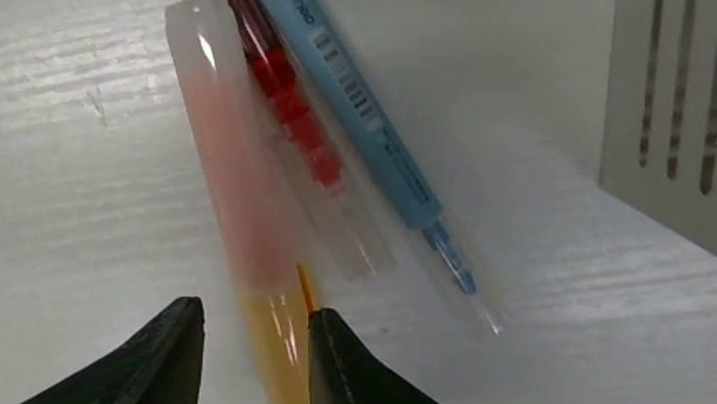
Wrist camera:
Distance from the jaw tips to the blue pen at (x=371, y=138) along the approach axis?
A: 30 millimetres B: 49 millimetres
B

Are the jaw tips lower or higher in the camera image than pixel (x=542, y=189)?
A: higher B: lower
B

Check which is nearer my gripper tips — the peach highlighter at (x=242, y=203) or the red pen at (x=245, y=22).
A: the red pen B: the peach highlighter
B

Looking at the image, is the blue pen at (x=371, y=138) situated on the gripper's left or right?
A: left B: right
B

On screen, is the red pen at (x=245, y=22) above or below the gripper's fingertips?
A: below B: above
B

